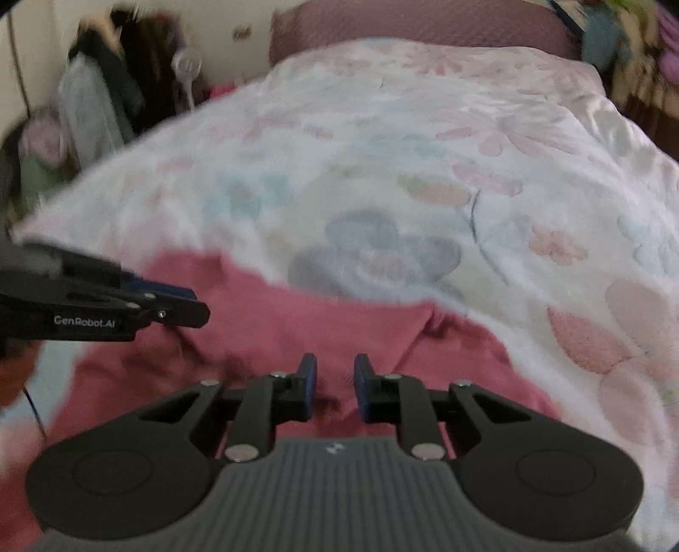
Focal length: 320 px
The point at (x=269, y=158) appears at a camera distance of 0.546 m.
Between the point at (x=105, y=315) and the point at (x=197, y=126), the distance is 0.924 m.
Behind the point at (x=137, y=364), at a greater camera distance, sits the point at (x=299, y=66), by 1.102 m.
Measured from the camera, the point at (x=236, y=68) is 2.050 m away.
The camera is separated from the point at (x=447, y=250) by 0.308 m.
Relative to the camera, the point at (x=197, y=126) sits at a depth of 0.845 m.
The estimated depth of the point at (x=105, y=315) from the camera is 0.144 m.
